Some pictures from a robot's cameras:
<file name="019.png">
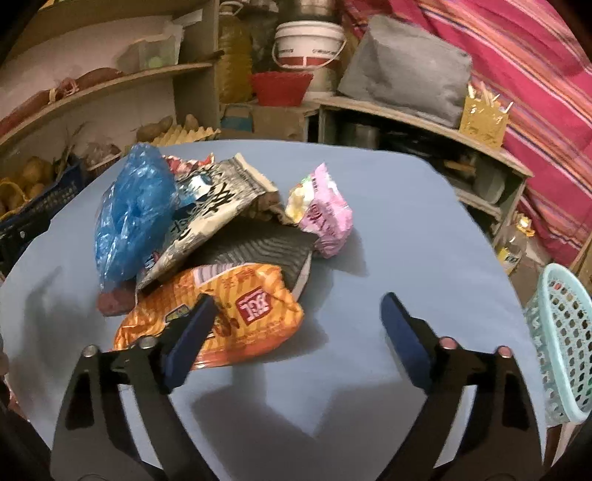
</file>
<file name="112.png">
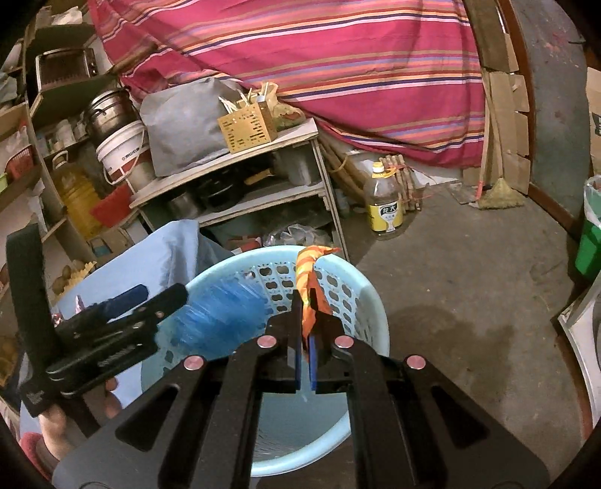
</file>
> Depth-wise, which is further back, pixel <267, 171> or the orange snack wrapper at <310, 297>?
pixel <267, 171>
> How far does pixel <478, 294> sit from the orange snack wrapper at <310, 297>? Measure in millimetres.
831 mm
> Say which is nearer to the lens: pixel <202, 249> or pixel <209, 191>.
pixel <202, 249>
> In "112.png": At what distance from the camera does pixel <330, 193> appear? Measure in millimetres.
736 mm
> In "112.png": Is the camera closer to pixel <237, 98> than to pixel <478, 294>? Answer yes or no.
no
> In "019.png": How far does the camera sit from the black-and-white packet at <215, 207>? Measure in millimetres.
129 mm
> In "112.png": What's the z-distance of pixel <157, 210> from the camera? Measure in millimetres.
859 mm
